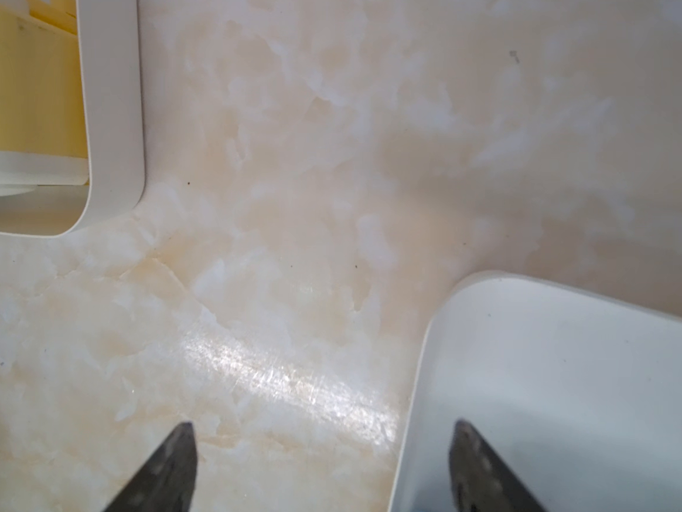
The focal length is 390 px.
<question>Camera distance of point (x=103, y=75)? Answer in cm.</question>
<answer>16.7</answer>
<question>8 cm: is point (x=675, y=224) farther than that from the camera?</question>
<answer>Yes.</answer>
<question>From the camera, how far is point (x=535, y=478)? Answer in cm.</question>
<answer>17.6</answer>
